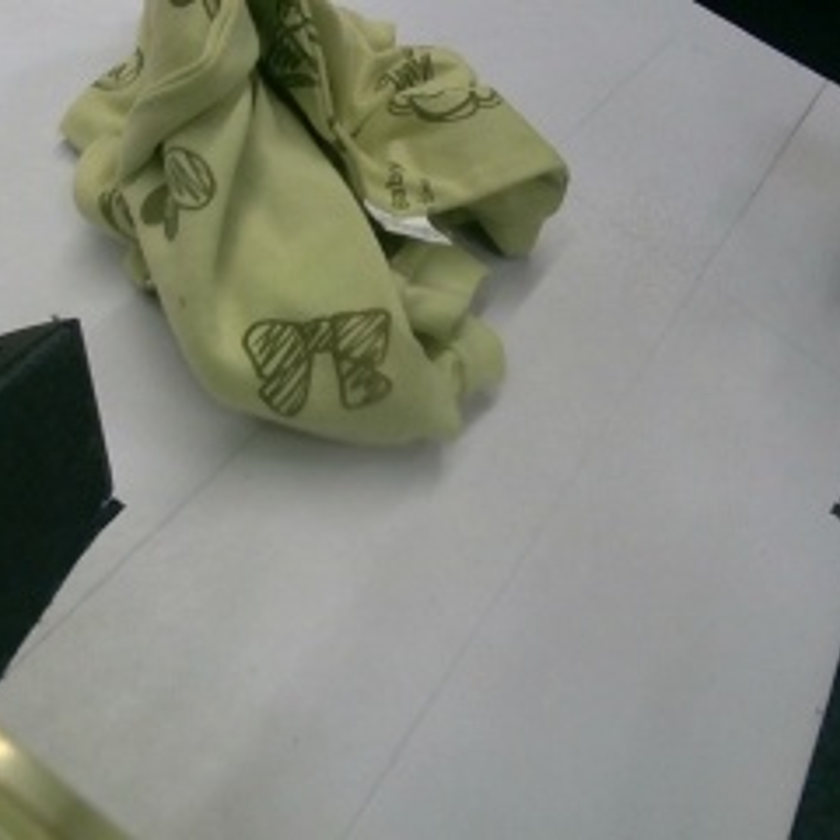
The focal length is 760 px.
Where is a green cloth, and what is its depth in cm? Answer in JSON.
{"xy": [271, 124], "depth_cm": 23.4}
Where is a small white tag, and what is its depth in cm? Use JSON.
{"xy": [407, 225], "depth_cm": 25.1}
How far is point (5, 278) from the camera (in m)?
0.251
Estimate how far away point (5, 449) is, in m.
0.071
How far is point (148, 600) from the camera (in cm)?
20.9
